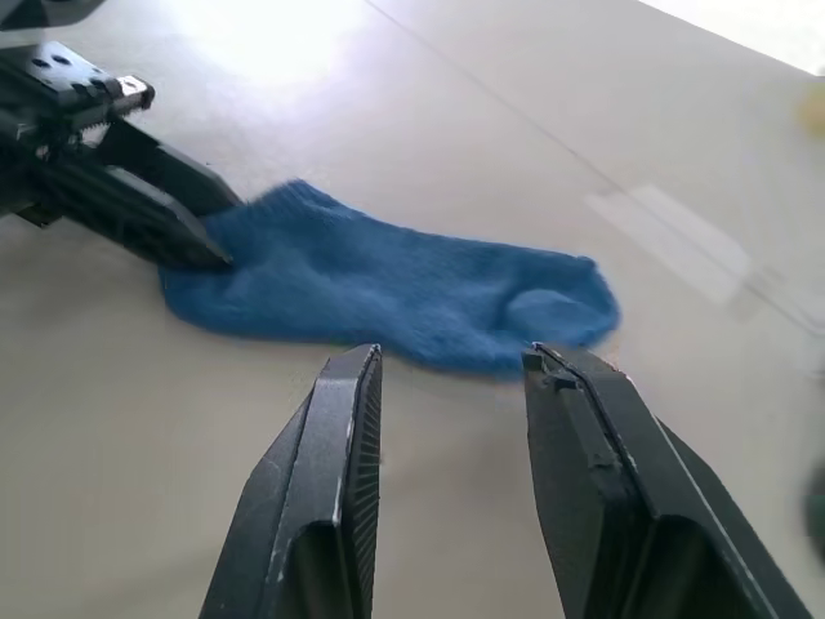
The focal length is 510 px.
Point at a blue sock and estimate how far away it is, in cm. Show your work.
Position in the image: (322, 274)
Opposite edges: (229, 251), (618, 315)
Apparent size = sqrt((618 - 229)**2 + (315 - 251)**2) = 394 px
Actual size ~ 16.0 cm
Distance = focal length * actual size / apparent size = 510 * 16.0 / 394 = 20.7 cm
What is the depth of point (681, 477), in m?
0.061
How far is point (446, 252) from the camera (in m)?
0.220
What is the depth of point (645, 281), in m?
0.236
